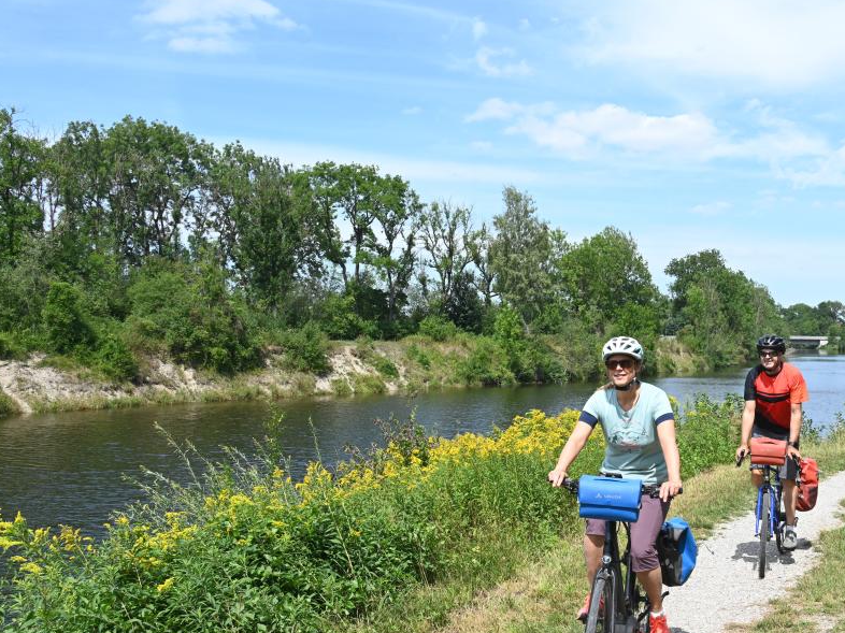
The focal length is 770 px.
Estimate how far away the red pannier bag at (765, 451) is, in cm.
727.3
